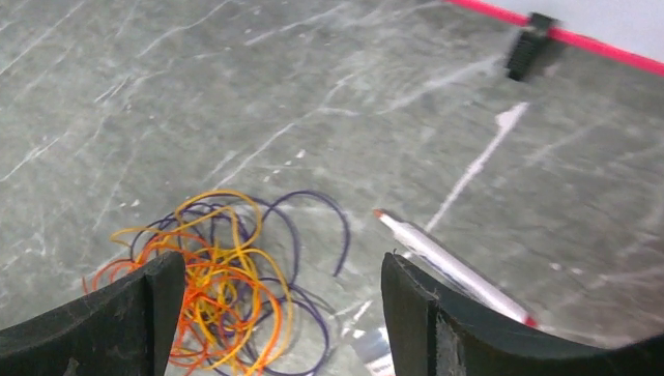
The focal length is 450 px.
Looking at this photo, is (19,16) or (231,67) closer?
(231,67)

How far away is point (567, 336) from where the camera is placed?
10.07 inches

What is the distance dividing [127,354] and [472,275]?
21.6 cm

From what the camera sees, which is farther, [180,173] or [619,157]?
[180,173]

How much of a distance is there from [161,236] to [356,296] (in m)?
0.16

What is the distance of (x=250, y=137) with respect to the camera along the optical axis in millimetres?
333

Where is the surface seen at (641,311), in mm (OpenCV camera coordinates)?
(165, 66, 249)

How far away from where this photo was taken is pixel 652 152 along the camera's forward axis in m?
0.26

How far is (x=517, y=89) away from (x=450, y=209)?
0.08 metres

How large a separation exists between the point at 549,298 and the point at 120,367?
241 mm

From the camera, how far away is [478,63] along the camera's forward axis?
29.6 centimetres

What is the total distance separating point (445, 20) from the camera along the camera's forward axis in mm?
306

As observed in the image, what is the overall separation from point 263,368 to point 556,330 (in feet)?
0.60

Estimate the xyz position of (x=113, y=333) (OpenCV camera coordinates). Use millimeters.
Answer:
(-45, 30, 88)

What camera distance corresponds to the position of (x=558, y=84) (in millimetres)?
280

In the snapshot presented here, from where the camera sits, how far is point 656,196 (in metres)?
0.26

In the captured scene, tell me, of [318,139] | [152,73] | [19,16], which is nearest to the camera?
[318,139]

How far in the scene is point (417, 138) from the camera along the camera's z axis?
0.978 ft

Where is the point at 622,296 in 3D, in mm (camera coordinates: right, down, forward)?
(157, 59, 252)

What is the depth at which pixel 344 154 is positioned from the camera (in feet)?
1.02

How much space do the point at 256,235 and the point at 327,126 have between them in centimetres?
9.1

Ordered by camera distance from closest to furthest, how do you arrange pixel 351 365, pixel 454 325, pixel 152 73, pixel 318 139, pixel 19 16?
pixel 454 325 → pixel 351 365 → pixel 318 139 → pixel 152 73 → pixel 19 16
